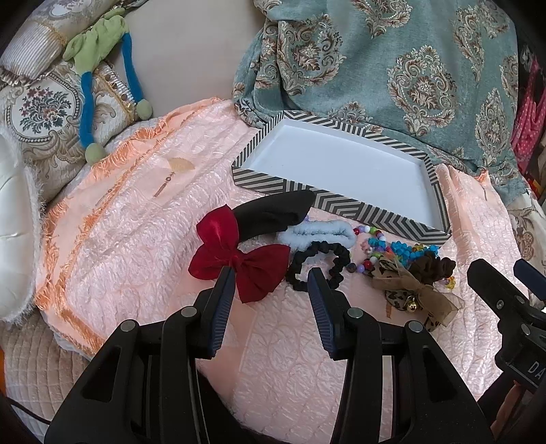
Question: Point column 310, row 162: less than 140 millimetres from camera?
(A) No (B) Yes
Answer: A

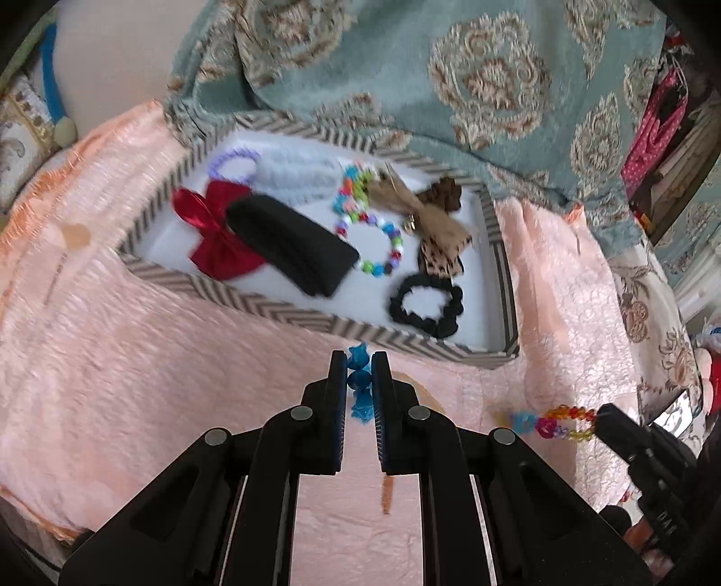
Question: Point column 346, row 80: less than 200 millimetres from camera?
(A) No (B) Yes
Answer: A

